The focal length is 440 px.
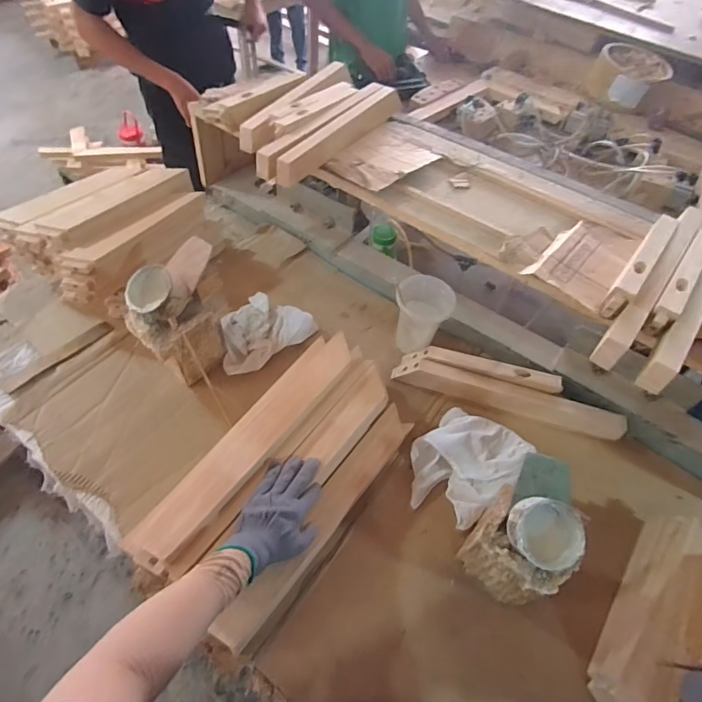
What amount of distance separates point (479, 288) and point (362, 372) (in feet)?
5.361

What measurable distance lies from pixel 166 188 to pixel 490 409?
81.3 cm

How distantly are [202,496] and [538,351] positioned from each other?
2.318 ft

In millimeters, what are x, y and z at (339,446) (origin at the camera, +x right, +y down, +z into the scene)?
(-19, 152, 688)

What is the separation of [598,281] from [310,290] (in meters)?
0.596

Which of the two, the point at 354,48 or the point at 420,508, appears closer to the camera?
the point at 420,508

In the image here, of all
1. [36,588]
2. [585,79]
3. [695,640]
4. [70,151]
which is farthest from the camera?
[70,151]

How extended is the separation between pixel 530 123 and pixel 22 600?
2.156 m

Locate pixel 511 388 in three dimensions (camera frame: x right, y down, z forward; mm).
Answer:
(317, 76, 870)

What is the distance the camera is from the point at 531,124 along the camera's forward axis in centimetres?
145.6

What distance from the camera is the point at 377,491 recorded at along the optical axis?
75.6cm

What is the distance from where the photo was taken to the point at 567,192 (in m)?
0.919

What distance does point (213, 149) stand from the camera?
118.9 cm

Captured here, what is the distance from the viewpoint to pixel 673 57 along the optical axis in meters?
1.544

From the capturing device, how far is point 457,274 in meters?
2.142

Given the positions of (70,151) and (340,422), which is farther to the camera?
(70,151)

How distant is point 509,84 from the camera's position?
1650 mm

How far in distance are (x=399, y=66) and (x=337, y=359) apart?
1384 millimetres

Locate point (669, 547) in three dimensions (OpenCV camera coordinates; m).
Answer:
(0.486, 0.301, 0.665)

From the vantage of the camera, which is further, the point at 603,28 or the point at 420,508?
the point at 603,28

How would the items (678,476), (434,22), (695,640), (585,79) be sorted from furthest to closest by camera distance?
(434,22) → (585,79) → (678,476) → (695,640)

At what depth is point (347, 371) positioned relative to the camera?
0.749 meters

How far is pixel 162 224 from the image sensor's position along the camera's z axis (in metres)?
0.921
